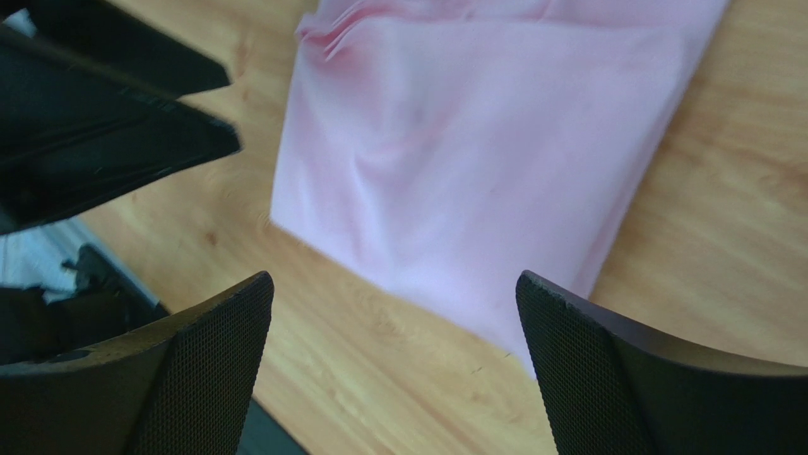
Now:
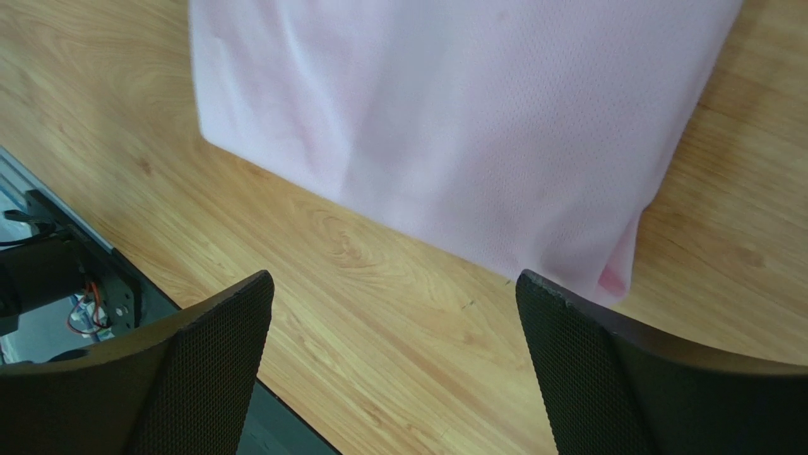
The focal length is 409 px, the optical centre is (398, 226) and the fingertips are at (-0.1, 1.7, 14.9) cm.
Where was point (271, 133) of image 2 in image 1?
[329, 227]
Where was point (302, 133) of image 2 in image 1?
[352, 230]
